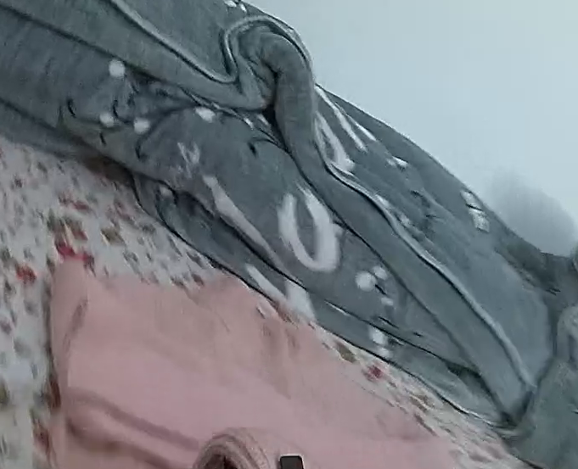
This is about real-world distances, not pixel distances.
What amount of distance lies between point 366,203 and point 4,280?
1.347 feet

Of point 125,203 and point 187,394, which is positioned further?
point 125,203

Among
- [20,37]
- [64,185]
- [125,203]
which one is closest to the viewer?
[20,37]

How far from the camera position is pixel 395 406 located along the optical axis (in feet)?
1.881

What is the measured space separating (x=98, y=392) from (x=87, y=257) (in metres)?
0.175

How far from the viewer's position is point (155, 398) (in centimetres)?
30.7

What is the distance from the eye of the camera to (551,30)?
833mm

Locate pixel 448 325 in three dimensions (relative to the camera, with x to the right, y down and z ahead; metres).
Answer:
(0.206, 0.111, 0.642)

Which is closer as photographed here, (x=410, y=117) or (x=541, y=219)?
(x=410, y=117)

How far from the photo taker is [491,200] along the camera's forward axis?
38.31 inches

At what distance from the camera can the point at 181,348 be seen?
0.364 metres

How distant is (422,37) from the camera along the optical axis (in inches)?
32.74

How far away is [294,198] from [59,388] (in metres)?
0.333

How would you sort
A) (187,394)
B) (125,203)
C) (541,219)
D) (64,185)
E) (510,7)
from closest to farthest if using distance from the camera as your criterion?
(187,394), (64,185), (125,203), (510,7), (541,219)

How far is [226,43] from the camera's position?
1.859 ft

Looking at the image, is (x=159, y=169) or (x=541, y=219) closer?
(x=159, y=169)

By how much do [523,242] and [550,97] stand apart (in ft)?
0.971

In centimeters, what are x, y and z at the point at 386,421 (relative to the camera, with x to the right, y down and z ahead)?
(10.6, 19.6, 52.5)

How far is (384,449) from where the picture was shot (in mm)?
434

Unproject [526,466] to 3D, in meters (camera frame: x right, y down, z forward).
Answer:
(0.388, 0.351, 0.712)

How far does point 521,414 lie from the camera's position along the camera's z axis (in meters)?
0.714

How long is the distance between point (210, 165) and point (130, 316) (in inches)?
8.36

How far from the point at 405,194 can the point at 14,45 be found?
1.690 feet
